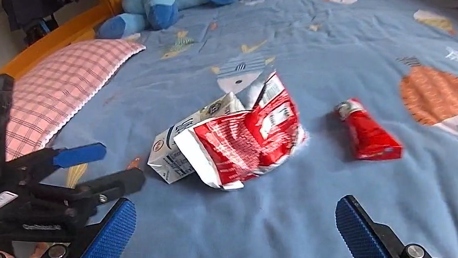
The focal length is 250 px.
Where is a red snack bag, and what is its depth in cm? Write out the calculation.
Location: (234, 148)
Opposite edges: (196, 170), (295, 106)
Span in pixels = √((295 - 196)² + (170 - 106)²) = 118 px
True span ≈ 11.2 cm
Distance = focal length × true span / span in pixels = 250 × 11.2 / 118 = 23.7 cm
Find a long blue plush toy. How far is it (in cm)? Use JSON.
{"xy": [152, 1], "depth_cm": 87.3}
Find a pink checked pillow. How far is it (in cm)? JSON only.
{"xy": [49, 96], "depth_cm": 46.6}
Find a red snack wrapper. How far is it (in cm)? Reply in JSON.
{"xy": [373, 144], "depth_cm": 21.1}
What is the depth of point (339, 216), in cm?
10.9
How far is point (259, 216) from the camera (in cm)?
21.5
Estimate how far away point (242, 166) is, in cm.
22.3
